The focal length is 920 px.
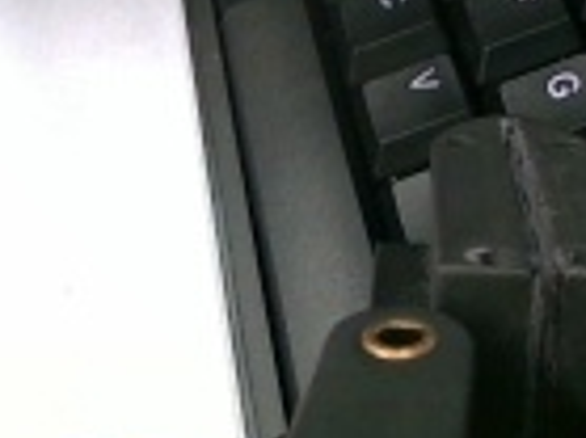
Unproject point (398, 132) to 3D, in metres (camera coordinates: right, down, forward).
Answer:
(0.016, -0.013, 0.135)

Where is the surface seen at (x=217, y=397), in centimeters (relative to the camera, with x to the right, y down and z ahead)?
(-1.1, 2.7, 14.5)

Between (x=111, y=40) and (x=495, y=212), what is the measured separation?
0.125 m

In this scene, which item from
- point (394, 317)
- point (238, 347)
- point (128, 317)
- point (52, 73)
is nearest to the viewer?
point (394, 317)

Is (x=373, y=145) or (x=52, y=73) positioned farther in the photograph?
(x=52, y=73)

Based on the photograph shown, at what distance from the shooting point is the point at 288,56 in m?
0.151

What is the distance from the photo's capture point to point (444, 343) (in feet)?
0.230

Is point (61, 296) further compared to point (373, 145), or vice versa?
point (61, 296)

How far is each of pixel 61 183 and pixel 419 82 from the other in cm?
7.4

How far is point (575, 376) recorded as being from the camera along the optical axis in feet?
0.251

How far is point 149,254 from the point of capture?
0.161 metres

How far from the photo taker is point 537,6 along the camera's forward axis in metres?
0.136

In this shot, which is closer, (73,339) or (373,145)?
(373,145)

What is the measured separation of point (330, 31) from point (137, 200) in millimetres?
46

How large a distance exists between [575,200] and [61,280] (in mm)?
105

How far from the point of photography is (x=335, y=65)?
0.149 meters

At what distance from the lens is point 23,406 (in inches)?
6.14

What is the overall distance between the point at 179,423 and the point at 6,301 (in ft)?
0.140

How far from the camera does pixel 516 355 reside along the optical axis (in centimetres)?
7.7

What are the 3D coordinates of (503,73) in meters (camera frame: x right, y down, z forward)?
(0.032, -0.022, 0.136)

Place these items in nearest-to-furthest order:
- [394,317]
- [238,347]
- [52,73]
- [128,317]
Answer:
[394,317]
[238,347]
[128,317]
[52,73]

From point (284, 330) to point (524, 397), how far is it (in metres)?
0.056

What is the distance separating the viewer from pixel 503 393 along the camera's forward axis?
0.078 m
